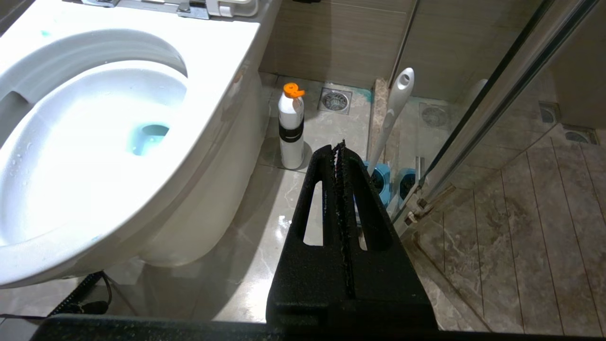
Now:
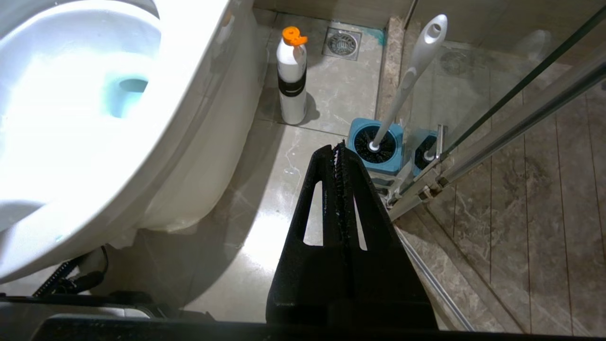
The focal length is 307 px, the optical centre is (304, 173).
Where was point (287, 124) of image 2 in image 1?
[286, 169]
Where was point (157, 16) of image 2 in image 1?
[185, 74]
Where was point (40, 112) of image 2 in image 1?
[75, 149]
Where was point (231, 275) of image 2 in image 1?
[230, 311]
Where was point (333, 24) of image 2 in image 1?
[327, 85]
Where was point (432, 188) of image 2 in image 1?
[415, 213]
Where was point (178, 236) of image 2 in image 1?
[183, 273]
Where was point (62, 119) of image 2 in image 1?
[92, 155]
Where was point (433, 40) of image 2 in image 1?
[404, 86]
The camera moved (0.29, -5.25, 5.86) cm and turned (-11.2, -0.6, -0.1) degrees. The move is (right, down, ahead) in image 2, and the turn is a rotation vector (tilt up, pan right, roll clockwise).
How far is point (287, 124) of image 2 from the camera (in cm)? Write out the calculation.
Match in image 1: (286, 169)
Lens distortion: small
With the camera's turn undone = (286, 169) rotated by (11.2, 0.6, 0.1) degrees = (289, 108)
Parallax in y = 108 − 124 = -16 px
Pixels from centre = 108 − 173 = -65 px
Depth = (focal length × move down − pixels from centre × move ahead) ÷ parallax = (307 × (-5.25) − (-65) × 5.86) ÷ (-16) = (-1611.75 − (-380.9)) ÷ (-16) = -1230.85 ÷ (-16) = 76.9 cm
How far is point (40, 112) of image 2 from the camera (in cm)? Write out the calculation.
Match in image 1: (75, 149)
Lens distortion: small
With the camera's turn undone = (75, 149) rotated by (11.2, 0.6, 0.1) degrees = (72, 87)
Parallax in x = 72 − 40 = 32 px
Pixels from centre = 72 − 304 = -232 px
Depth = (focal length × move right − pixels from centre × move ahead) ÷ parallax = (307 × 0.29 − (-232) × 5.86) ÷ 32 = (89.03 − (-1359.52)) ÷ 32 = 1448.55 ÷ 32 = 45.3 cm
